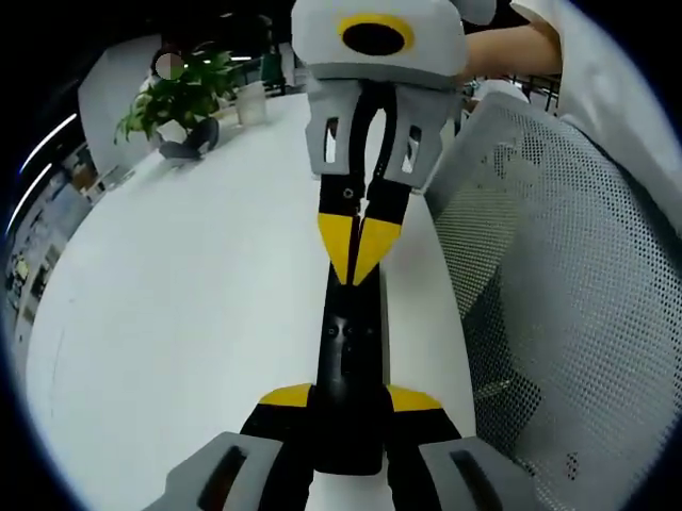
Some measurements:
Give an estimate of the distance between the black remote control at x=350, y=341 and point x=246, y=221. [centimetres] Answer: 18.2 cm.
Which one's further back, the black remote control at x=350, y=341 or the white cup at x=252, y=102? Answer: The white cup.
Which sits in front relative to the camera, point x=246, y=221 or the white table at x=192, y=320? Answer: The white table at x=192, y=320.
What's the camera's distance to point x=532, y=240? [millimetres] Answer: 140 mm.
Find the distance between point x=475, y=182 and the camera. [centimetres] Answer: 19.8 cm.
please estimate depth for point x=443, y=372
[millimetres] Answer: 131 mm.
